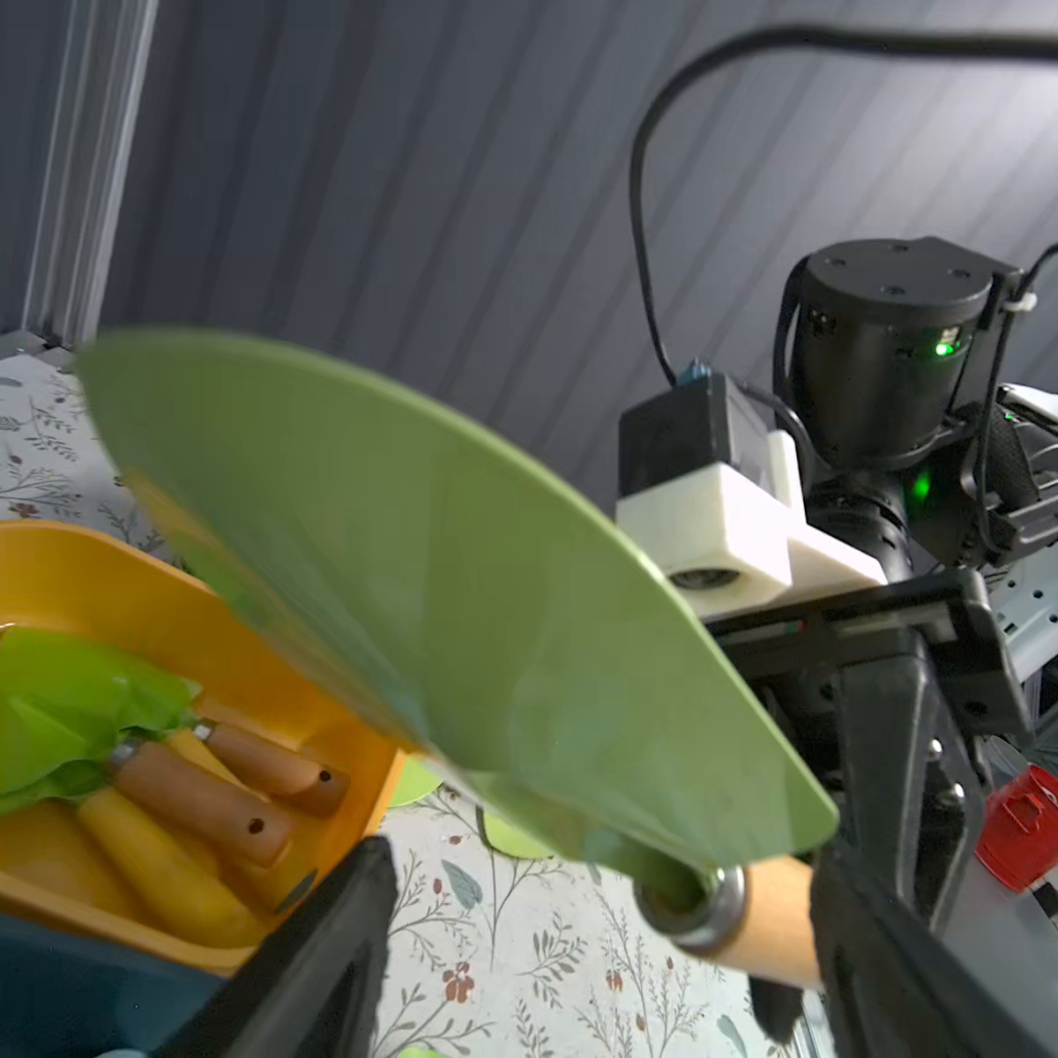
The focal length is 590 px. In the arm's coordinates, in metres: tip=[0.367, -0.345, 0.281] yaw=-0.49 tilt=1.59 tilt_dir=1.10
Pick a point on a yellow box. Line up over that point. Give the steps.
Yellow box: at (160, 619)
Where the gripper would land: (598, 864)
Error right in the picture ≈ -0.172 m
Error up in the picture ≈ 0.231 m
Picture right, in the arm's axes = (cos(yaw), sin(yaw)) = (cos(-0.49), sin(-0.49)) = (0.882, -0.471)
Picture up, in the arm's axes = (-sin(yaw), cos(yaw)) = (0.471, 0.882)
Move = error right × picture right + error up × picture up = -0.172 × (0.882, -0.471) + 0.231 × (0.471, 0.882) = (-0.043, 0.285) m
New position = tip + move = (0.367, -0.345) + (-0.043, 0.285) = (0.324, -0.060) m
Length of the move = √((-0.043)² + 0.285²) = 0.288 m
Lined up already (within 0.02 m)? 0.288 ≥ 0.02, so no
